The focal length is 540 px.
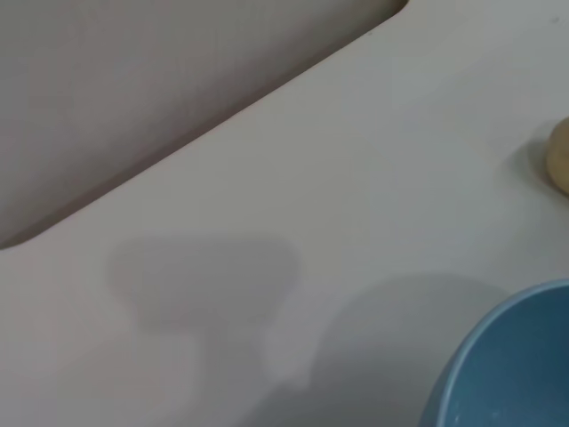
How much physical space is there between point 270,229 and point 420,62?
0.547 ft

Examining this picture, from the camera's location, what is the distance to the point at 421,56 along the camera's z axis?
38.3cm

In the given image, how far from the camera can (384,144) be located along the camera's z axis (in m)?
0.349

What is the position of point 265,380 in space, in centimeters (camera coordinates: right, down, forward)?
(-0.7, 8.5, 28.0)

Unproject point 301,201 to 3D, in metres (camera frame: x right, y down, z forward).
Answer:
(0.014, -0.009, 0.328)

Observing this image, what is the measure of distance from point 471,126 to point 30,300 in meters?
0.287

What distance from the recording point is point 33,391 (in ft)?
0.900

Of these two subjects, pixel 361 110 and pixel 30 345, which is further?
pixel 361 110

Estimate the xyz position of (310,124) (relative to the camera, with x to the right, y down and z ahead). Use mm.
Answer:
(21, -60, 355)

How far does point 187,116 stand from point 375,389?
0.695 ft

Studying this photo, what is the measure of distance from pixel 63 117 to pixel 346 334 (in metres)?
0.194

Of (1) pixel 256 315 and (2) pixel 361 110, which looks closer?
(1) pixel 256 315

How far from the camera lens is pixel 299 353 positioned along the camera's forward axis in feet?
0.940

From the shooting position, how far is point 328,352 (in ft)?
0.942

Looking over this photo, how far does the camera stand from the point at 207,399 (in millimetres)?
275

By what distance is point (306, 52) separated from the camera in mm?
403

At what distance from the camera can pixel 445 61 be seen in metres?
0.382

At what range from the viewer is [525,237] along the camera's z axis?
0.321 meters

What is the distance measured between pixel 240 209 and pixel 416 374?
13.5cm

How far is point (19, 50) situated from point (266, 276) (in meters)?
0.166
